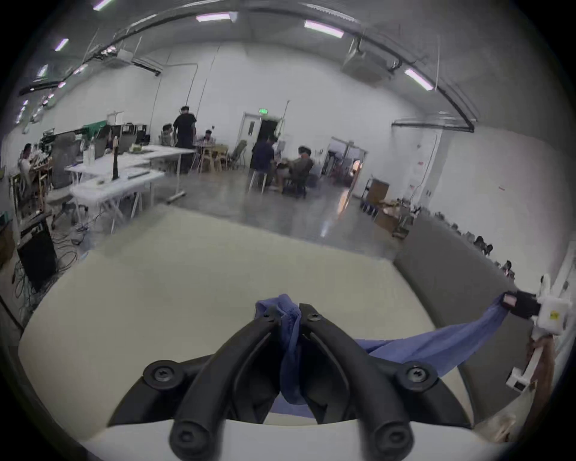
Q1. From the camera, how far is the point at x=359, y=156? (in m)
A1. 6.206

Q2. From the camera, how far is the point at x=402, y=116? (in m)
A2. 5.176

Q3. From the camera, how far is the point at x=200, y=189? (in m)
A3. 2.954

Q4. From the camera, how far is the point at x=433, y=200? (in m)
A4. 5.507

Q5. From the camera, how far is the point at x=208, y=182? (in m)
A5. 3.494

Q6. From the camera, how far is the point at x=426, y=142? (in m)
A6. 5.212

